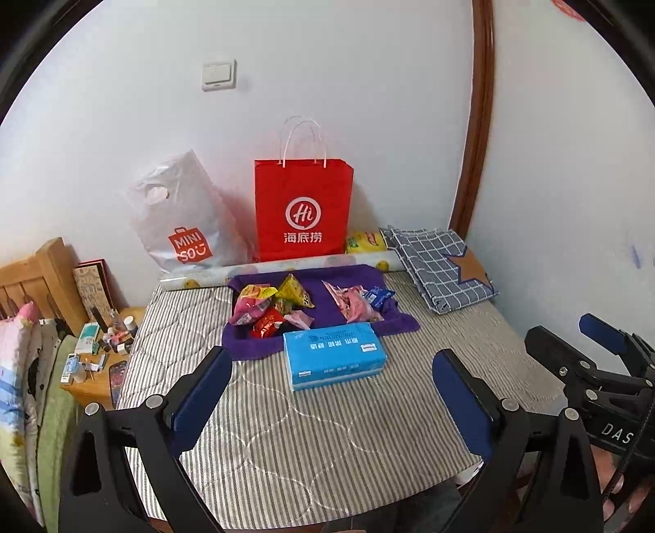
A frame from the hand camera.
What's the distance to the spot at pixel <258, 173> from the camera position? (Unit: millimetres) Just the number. 509
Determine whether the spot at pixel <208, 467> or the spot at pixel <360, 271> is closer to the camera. spot at pixel <208, 467>
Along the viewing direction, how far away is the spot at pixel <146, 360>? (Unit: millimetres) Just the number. 375
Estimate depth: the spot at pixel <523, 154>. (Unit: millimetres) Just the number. 512
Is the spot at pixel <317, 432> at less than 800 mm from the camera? Yes
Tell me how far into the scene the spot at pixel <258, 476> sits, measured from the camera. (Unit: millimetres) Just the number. 253
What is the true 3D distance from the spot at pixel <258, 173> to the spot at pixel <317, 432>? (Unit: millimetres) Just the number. 516
